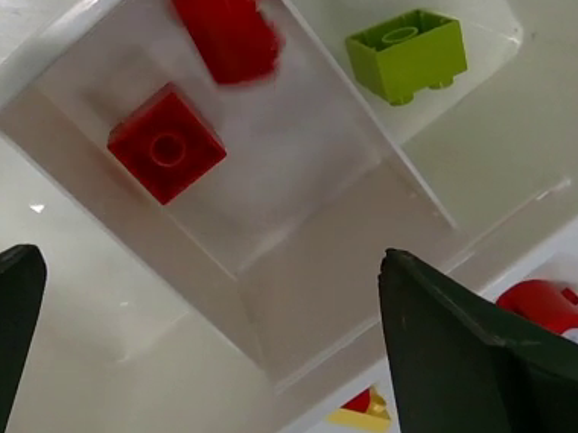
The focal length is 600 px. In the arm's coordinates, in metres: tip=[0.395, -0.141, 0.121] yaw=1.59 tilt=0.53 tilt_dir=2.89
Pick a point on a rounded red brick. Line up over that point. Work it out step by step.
Rounded red brick: at (222, 9)
Spot straight below the gripper: (177, 162)
Offset right in the image ≈ 0.015 m
Offset up in the image ≈ 0.056 m
Image right, in the arm's axes = (cos(yaw), sin(yaw)) = (cos(1.59), sin(1.59)) = (-0.019, 1.000)
Image up, in the arm's axes = (-sin(yaw), cos(yaw)) = (-1.000, -0.019)
Move = offset right · image right + offset up · image up = 0.015 · (-0.019, 1.000) + 0.056 · (-1.000, -0.019) = (-0.056, 0.014) m
New position = tip + move = (0.395, -0.141) + (-0.056, 0.014) = (0.339, -0.127) m
Distance to move = √((-0.056)² + 0.014²) = 0.058 m
Lined up before moving (within 0.02 m)? 0.058 ≥ 0.02, so no
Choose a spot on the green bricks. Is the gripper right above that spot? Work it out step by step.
Green bricks: at (406, 55)
Spot straight below the gripper: (177, 162)
Offset right in the image ≈ 0.080 m
Offset up in the image ≈ 0.040 m
Image right, in the arm's axes = (cos(yaw), sin(yaw)) = (cos(1.59), sin(1.59)) = (-0.019, 1.000)
Image up, in the arm's axes = (-sin(yaw), cos(yaw)) = (-1.000, -0.019)
Move = offset right · image right + offset up · image up = 0.080 · (-0.019, 1.000) + 0.040 · (-1.000, -0.019) = (-0.042, 0.079) m
New position = tip + move = (0.395, -0.141) + (-0.042, 0.079) = (0.353, -0.062) m
Distance to move = √((-0.042)² + 0.079²) = 0.089 m
Lined up (within 0.02 m)? 0.089 ≥ 0.02, so no
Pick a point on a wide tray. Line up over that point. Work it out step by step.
Wide tray: at (12, 88)
Spot straight below the gripper: (177, 162)
Offset right in the image ≈ -0.042 m
Offset up in the image ≈ 0.042 m
Image right, in the arm's axes = (cos(yaw), sin(yaw)) = (cos(1.59), sin(1.59)) = (-0.019, 1.000)
Image up, in the arm's axes = (-sin(yaw), cos(yaw)) = (-1.000, -0.019)
Move = offset right · image right + offset up · image up = -0.042 · (-0.019, 1.000) + 0.042 · (-1.000, -0.019) = (-0.041, -0.043) m
New position = tip + move = (0.395, -0.141) + (-0.041, -0.043) = (0.354, -0.184) m
Distance to move = √((-0.041)² + (-0.043)²) = 0.059 m
Lined up before moving (within 0.02 m)? 0.059 ≥ 0.02, so no
